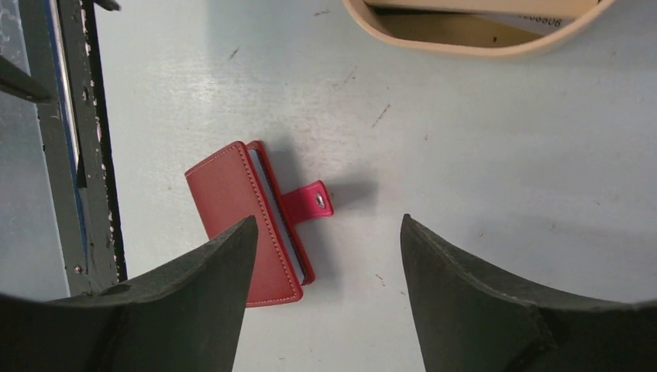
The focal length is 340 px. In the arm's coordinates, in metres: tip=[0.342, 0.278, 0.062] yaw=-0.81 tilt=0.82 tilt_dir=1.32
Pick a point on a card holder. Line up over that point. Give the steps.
Card holder: pixel (231, 180)
Spot straight below the gripper: (371, 198)
Error right in the picture: about -0.084 m
Error up in the picture: about 0.006 m
Picture right, in the arm's axes = (cos(yaw), sin(yaw)) = (cos(-0.81), sin(-0.81)) = (0.689, -0.724)
Picture up, in the arm's axes = (-sin(yaw), cos(yaw)) = (0.724, 0.689)
Move = error right * picture right + error up * picture up = -0.084 * (0.689, -0.724) + 0.006 * (0.724, 0.689) = (-0.054, 0.065) m
New position = tip + move = (0.342, 0.278) + (-0.054, 0.065) = (0.288, 0.343) m
Distance to move = sqrt((-0.054)^2 + 0.065^2) = 0.085 m
Lined up already (within 0.02 m)? 0.085 >= 0.02, so no
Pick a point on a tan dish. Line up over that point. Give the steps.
Tan dish: pixel (457, 34)
Spot straight below the gripper: (371, 198)
Error right in the picture: about 0.042 m
Error up in the picture: about 0.083 m
Picture right, in the arm's axes = (cos(yaw), sin(yaw)) = (cos(-0.81), sin(-0.81)) = (0.689, -0.724)
Picture up, in the arm's axes = (-sin(yaw), cos(yaw)) = (0.724, 0.689)
Move = error right * picture right + error up * picture up = 0.042 * (0.689, -0.724) + 0.083 * (0.724, 0.689) = (0.089, 0.027) m
New position = tip + move = (0.342, 0.278) + (0.089, 0.027) = (0.431, 0.305) m
Distance to move = sqrt(0.089^2 + 0.027^2) = 0.093 m
Lined up already (within 0.02 m)? 0.093 >= 0.02, so no
